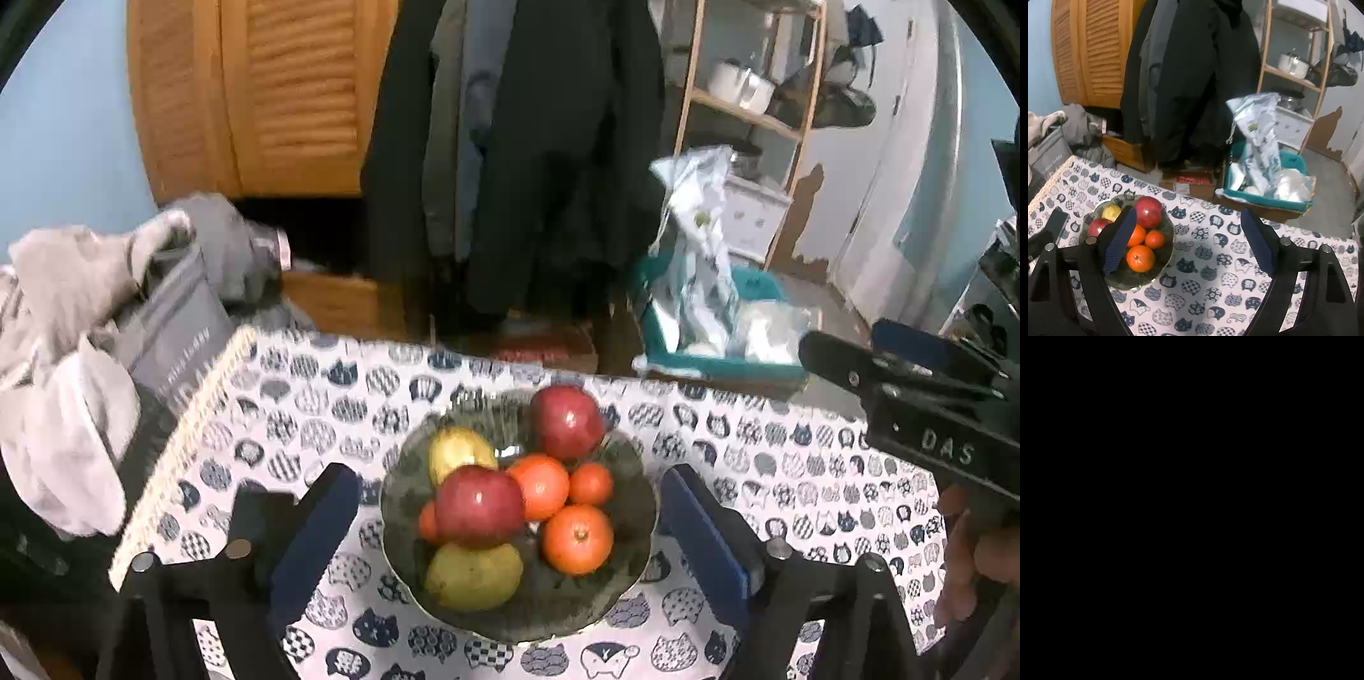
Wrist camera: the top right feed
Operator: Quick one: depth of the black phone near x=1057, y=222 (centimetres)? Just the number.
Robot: 32.1
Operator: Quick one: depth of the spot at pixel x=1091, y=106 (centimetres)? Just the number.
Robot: 79.7
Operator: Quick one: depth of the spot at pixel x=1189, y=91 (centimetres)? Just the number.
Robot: 44.5
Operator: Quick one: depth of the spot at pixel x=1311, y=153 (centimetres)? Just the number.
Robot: 133.4
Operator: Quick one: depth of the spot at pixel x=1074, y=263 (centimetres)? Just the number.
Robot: 5.3
